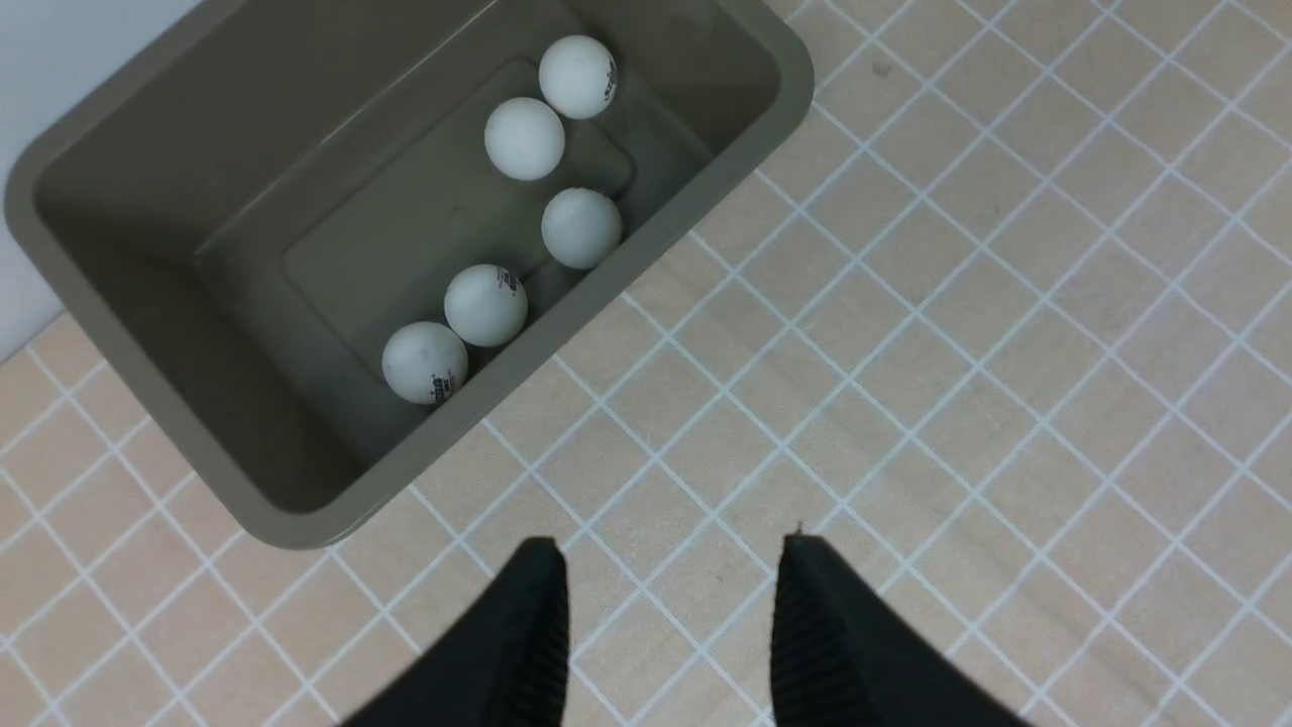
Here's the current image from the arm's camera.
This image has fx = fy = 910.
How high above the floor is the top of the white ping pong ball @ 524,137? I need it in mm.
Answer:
Its top is 43 mm up.
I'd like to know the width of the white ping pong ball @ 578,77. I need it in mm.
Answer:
39 mm or so.
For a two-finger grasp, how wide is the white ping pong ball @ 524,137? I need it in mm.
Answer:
I'd say 40 mm.
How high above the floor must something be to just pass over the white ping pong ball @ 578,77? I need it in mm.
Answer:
Its top is 45 mm up.
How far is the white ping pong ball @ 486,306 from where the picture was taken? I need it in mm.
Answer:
Somewhere near 434 mm.
